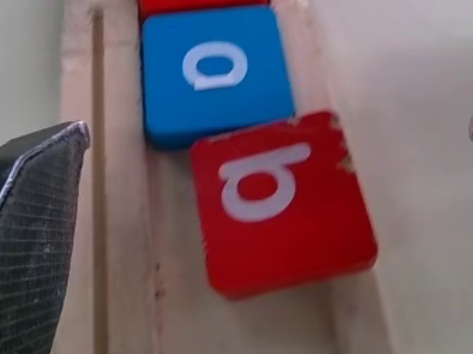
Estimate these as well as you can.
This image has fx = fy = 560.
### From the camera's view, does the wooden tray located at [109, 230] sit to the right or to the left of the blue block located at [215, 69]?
left

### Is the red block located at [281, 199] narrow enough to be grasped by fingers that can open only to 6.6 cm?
yes

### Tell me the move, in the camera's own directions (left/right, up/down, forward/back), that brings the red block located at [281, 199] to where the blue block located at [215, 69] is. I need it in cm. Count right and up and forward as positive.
-1.2, 2.5, 1.9

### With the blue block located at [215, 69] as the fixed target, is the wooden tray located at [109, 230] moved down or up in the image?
up

